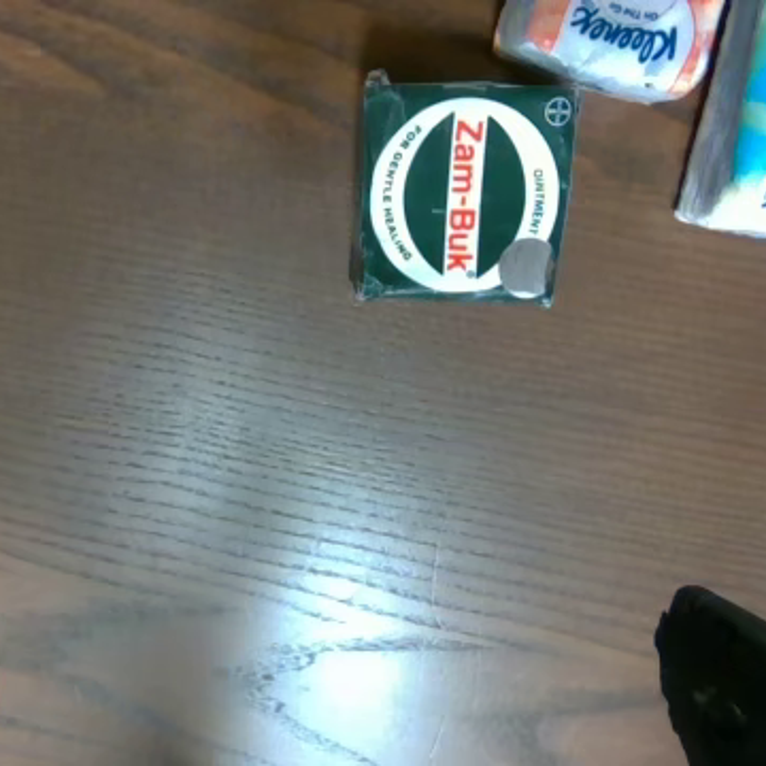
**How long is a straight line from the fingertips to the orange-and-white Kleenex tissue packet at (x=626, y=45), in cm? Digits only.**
17.7

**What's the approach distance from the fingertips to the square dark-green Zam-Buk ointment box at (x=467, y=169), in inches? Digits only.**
5.4

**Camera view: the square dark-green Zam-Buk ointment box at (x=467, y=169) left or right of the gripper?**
right

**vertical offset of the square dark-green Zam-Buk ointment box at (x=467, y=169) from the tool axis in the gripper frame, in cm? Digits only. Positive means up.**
4.0

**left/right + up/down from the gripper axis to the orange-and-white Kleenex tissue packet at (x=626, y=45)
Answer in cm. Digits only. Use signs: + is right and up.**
8.4, 7.3

